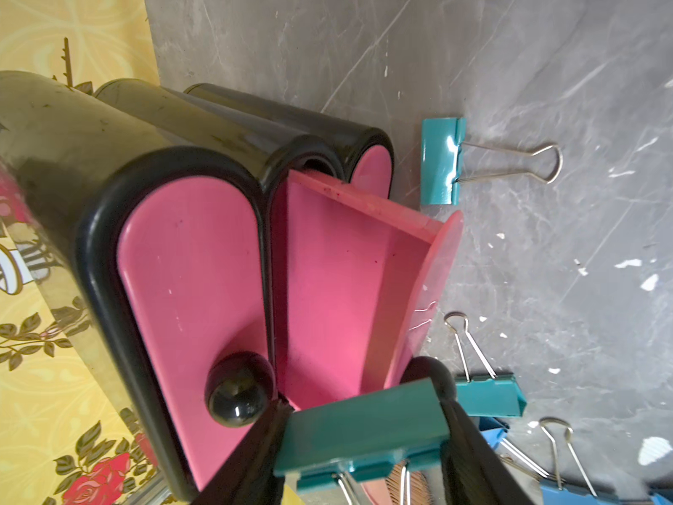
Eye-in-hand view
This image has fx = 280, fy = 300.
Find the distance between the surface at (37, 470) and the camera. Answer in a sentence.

The surface at (37, 470) has a depth from the camera of 0.482 m.

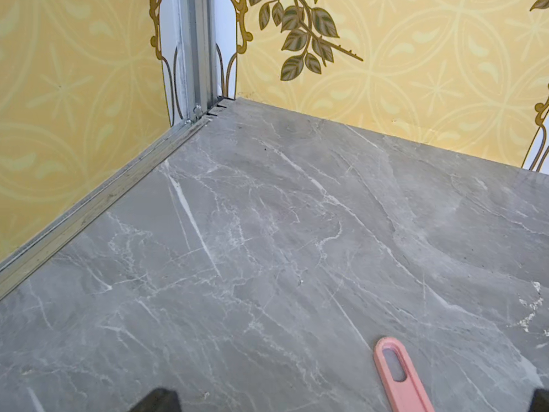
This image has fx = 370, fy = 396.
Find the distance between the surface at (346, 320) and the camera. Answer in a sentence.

The surface at (346, 320) has a depth from the camera of 0.258 m.

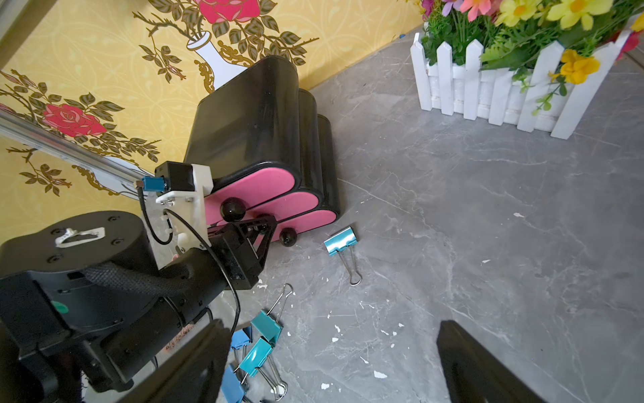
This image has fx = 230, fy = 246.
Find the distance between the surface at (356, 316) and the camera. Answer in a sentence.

The surface at (356, 316) has a depth from the camera of 0.324 m.

